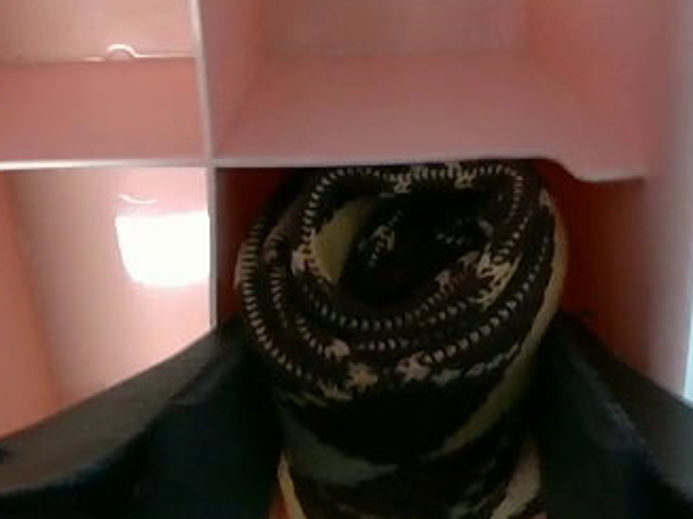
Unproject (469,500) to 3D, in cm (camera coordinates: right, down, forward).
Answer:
(1.8, 3.5, 12.2)

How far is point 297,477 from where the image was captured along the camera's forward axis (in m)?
0.129

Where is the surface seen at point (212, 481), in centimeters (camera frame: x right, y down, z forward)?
(-1.6, 2.6, 10.2)

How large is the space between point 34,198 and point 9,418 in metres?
0.052

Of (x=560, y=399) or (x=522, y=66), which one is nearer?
(x=560, y=399)

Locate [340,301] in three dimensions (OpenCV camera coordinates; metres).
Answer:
(-0.001, 0.006, 0.115)

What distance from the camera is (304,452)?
123mm

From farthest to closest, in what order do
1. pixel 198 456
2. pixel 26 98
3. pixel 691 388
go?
pixel 691 388, pixel 26 98, pixel 198 456

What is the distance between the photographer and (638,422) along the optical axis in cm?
8.7

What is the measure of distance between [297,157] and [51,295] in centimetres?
10.8

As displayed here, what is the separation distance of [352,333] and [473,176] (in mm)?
30

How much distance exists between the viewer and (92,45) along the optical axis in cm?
17.6

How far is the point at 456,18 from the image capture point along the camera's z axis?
17.0 cm

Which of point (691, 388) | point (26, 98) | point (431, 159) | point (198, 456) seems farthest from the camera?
point (691, 388)

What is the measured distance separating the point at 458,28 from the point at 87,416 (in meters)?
0.113

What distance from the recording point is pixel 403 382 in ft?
0.360

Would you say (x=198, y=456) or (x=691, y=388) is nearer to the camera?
(x=198, y=456)

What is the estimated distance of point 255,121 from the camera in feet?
0.434

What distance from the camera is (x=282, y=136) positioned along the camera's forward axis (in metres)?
0.125

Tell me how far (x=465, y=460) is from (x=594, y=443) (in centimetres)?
3.7

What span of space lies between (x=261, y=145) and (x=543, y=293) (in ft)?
0.150

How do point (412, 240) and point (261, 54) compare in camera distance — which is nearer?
point (412, 240)

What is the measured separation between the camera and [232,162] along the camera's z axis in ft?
0.388
